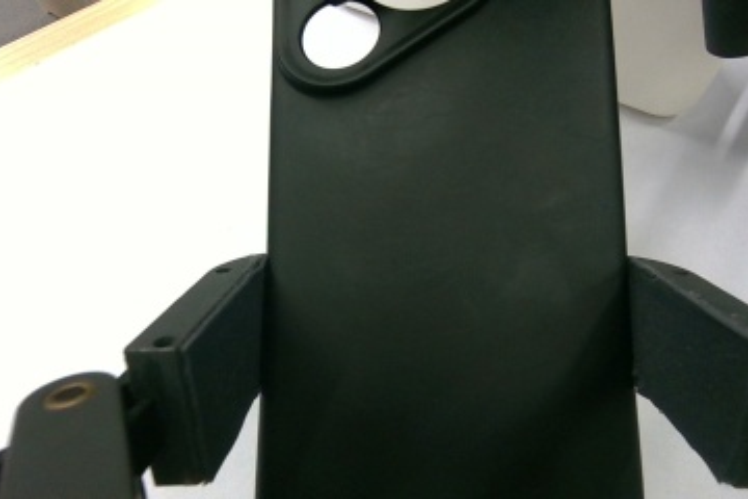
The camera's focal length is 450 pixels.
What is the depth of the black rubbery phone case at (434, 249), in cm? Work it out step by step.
True size ≈ 7.2 cm
Endpoints: (269, 249), (624, 249)
Size in pixels = 624 - 269 = 355 px
Depth = focal length * true size / size in pixels = 450 * 7.2 / 355 = 9.1 cm
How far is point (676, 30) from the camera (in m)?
0.219
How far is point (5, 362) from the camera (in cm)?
18.5
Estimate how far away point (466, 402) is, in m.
0.087
